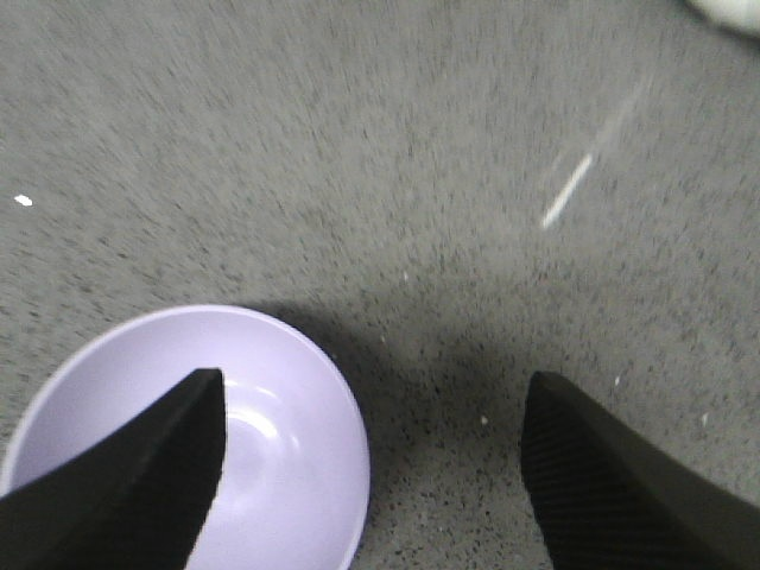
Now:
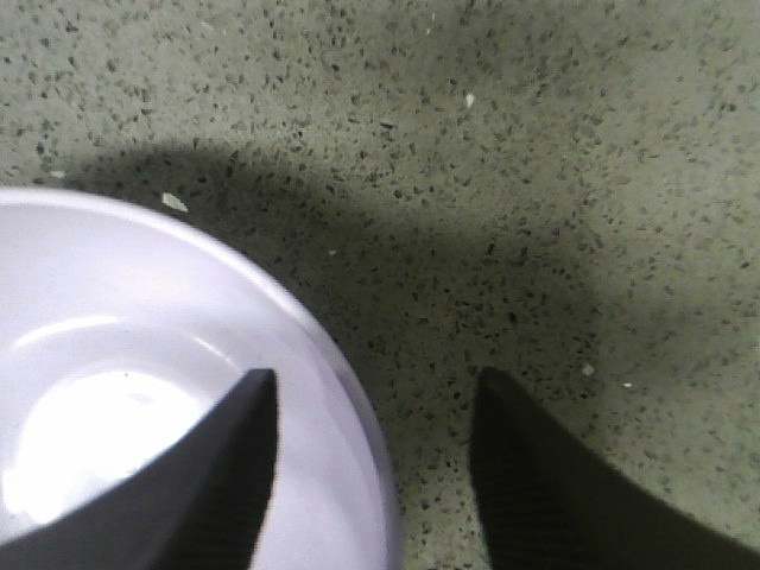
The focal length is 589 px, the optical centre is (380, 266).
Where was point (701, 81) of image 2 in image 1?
[525, 260]
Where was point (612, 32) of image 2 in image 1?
[474, 239]
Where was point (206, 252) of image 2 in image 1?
[275, 330]
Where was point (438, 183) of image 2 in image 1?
[389, 317]
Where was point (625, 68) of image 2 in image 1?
[483, 255]
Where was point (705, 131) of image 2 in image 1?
[532, 285]
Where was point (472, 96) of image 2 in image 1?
[403, 273]
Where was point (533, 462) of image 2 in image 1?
on the gripper
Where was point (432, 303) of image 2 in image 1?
[390, 384]
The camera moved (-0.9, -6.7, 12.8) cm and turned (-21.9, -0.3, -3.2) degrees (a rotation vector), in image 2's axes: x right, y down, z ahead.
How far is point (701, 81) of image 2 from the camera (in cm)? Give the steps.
Match in image 1: (525, 260)
Lens distortion: small
With the camera's turn undone = (525, 260) rotated by (21.9, 0.3, 3.2) degrees = (547, 31)
Disparity in x = 547 - 701 = -154 px
Pixels from centre = 547 - 380 = 167 px
Depth = (focal length × move right - pixels from centre × move ahead) / disparity = (589 × (-0.9) - 167 × 12.8) / (-154) = (-530.1 - 2137.6) / (-154) = -2667.7 / (-154) = 17.3 cm
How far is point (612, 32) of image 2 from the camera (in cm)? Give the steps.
Match in image 1: (474, 239)
Lens distortion: small
With the camera's turn undone = (474, 239) rotated by (21.9, 0.3, 3.2) degrees = (495, 4)
Disparity in x = 495 - 612 = -117 px
Pixels from centre = 495 - 380 = 115 px
Depth = (focal length × move right - pixels from centre × move ahead) / disparity = (589 × (-0.9) - 115 × 12.8) / (-117) = (-530.1 - 1472) / (-117) = -2002.1 / (-117) = 17.1 cm
